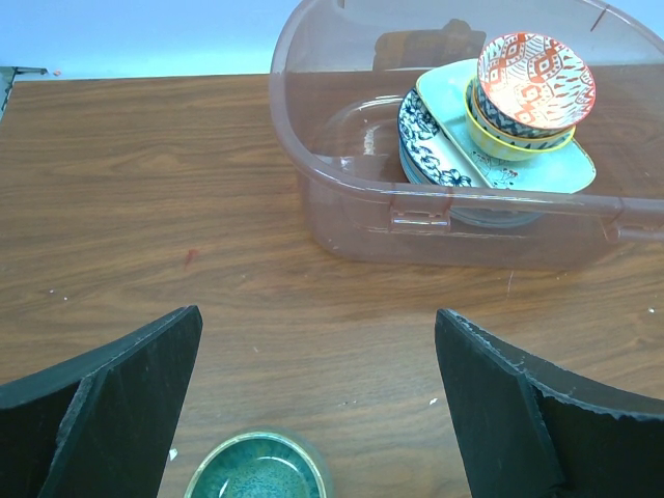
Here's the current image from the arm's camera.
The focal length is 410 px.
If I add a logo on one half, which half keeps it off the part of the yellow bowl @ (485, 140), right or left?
left
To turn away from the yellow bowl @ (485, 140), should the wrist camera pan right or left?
left
